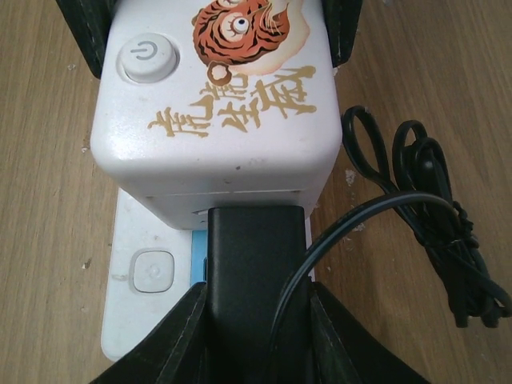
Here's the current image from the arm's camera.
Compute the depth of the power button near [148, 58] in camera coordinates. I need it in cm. 7
